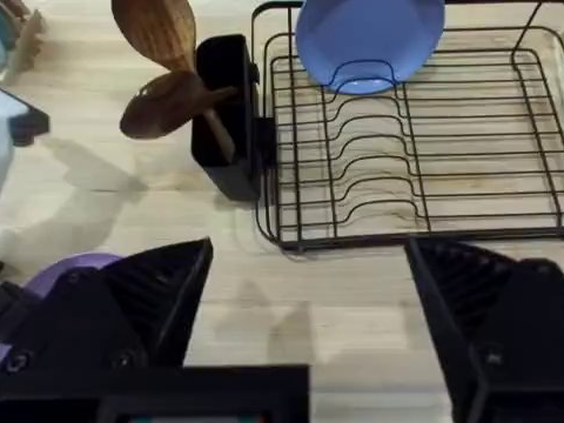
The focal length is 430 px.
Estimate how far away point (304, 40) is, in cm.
51.2
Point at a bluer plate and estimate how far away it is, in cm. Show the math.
Location: (368, 42)
Endpoints: (296, 47), (435, 47)
Apparent span = 435 − 296 = 139 px
Real span ≈ 17.2 cm
Distance = focal length × real span ÷ apparent span = 430 × 17.2 ÷ 139 = 53.2 cm
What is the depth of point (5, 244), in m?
0.492
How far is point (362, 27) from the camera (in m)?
0.517
